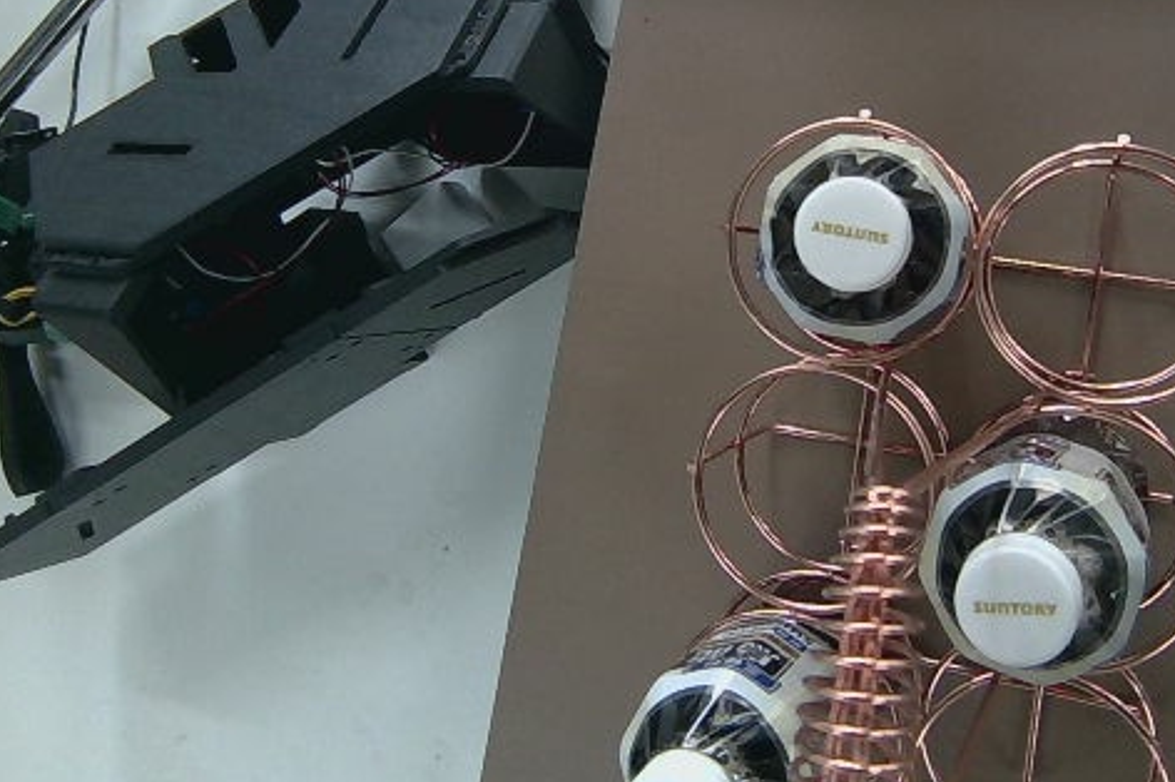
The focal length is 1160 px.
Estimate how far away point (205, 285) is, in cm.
59.3
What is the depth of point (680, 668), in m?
0.36
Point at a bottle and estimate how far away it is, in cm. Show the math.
Pixel: (708, 743)
Edges: (643, 701), (792, 749)
Apparent size = √((792 - 643)² + (749 - 701)²) = 157 px
Actual size ≈ 4.8 cm
Distance from the camera = focal length × actual size / apparent size = 1160 × 4.8 / 157 = 35.5 cm
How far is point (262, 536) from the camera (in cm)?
70.3
